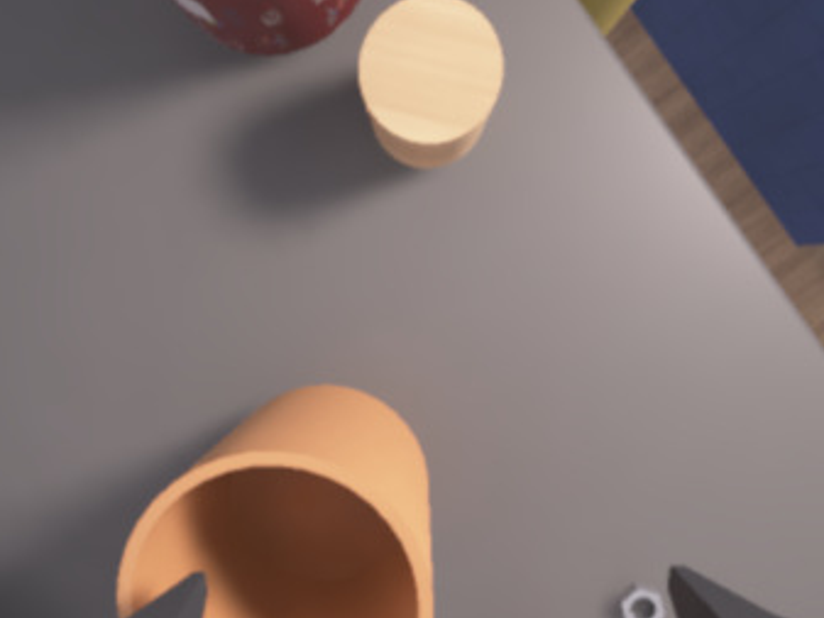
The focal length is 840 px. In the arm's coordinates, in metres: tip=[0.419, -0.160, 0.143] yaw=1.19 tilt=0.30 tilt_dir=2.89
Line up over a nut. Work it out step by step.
Nut: at (644, 616)
Going straight down, the gripper lands at: (429, 467)
Gap right in the image ≈ 0.072 m
Gap up in the image ≈ -0.052 m
Image right, in the arm's axes = (cos(yaw), sin(yaw)) = (cos(1.19), sin(1.19)) = (0.372, 0.928)
Image up, in the arm's axes = (-sin(yaw), cos(yaw)) = (-0.928, 0.372)
Move = gap right × image right + gap up × image up = 0.072 × (0.372, 0.928) + (-0.052) × (-0.928, 0.372) = (0.075, 0.047) m
New position = tip + move = (0.419, -0.160) + (0.075, 0.047) = (0.494, -0.113) m
Length of the move = √(0.075² + 0.047²) = 0.089 m
Already lined up (within 0.02 m)? 0.089 ≥ 0.02, so no
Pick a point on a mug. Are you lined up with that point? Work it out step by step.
Mug: at (297, 563)
Going straight down, the gripper lands at: (429, 467)
Gap right in the image ≈ -0.046 m
Gap up in the image ≈ -0.033 m
Image right, in the arm's axes = (cos(yaw), sin(yaw)) = (cos(1.19), sin(1.19)) = (0.372, 0.928)
Image up, in the arm's axes = (-sin(yaw), cos(yaw)) = (-0.928, 0.372)
Move = gap right × image right + gap up × image up = -0.046 × (0.372, 0.928) + (-0.033) × (-0.928, 0.372) = (0.014, -0.055) m
New position = tip + move = (0.419, -0.160) + (0.014, -0.055) = (0.433, -0.215) m
Length of the move = √(0.014² + (-0.055)²) = 0.057 m
Lined up (within 0.02 m)? 0.057 ≥ 0.02, so no
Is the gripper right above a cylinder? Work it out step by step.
Cylinder: at (431, 79)
Going straight down, the gripper lands at: (429, 467)
Gap right in the image ≈ 0.001 m
Gap up in the image ≈ 0.115 m
Image right, in the arm's axes = (cos(yaw), sin(yaw)) = (cos(1.19), sin(1.19)) = (0.372, 0.928)
Image up, in the arm's axes = (-sin(yaw), cos(yaw)) = (-0.928, 0.372)
Move = gap right × image right + gap up × image up = 0.001 × (0.372, 0.928) + 0.115 × (-0.928, 0.372) = (-0.106, 0.044) m
New position = tip + move = (0.419, -0.160) + (-0.106, 0.044) = (0.313, -0.116) m
Length of the move = √((-0.106)² + 0.044²) = 0.115 m
Lined up (within 0.02 m)? 0.115 ≥ 0.02, so no
